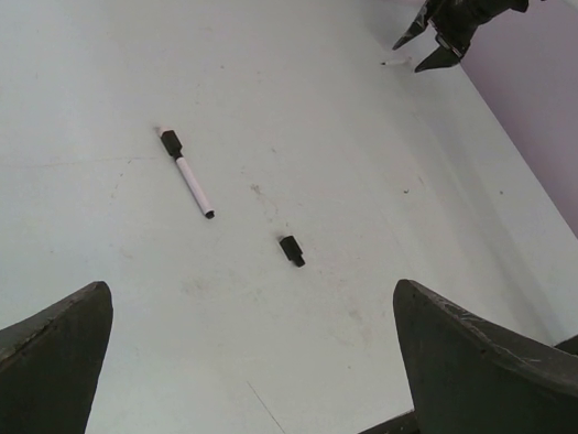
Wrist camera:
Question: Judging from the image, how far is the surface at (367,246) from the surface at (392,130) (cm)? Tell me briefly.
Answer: Close to 23.7 cm.

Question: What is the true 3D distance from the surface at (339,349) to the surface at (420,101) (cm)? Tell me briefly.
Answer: Close to 50.4 cm.

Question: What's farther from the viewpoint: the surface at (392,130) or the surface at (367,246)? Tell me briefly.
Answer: My answer is the surface at (392,130).

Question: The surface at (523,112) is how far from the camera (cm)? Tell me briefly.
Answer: The depth is 93.5 cm.

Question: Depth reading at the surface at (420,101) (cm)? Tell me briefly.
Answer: It's about 81.3 cm away.

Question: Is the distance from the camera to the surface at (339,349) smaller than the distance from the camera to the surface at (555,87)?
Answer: Yes.

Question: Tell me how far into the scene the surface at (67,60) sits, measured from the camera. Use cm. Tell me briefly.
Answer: Roughly 48.7 cm from the viewpoint.

